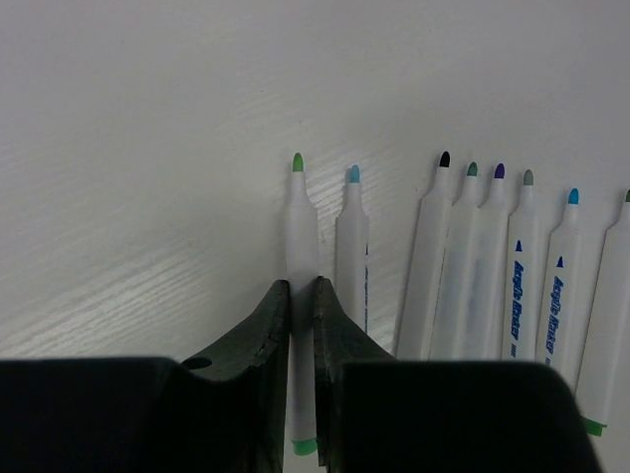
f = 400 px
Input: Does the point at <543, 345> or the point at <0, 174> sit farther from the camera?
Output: the point at <543, 345>
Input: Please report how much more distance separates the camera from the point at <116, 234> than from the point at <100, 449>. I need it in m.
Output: 0.121 meters
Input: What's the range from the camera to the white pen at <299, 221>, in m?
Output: 0.156 meters
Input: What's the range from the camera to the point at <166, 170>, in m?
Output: 0.155 meters
